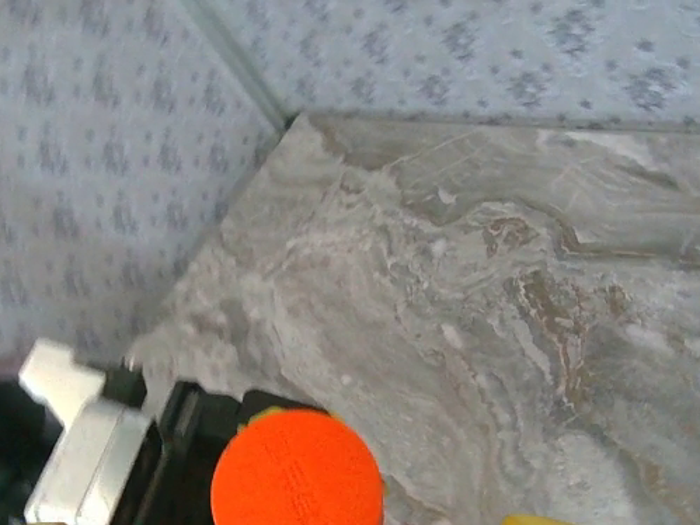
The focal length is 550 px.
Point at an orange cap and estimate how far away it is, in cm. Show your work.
Location: (298, 487)
Edges: (212, 505), (382, 505)
Size in pixels = 382 - 212 = 170 px
Physical size ≈ 4.7 cm
Depth = focal length × physical size / size in pixels = 550 × 4.7 / 170 = 15.2 cm
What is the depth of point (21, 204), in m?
0.710
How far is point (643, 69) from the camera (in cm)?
47.9
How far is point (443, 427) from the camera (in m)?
0.481
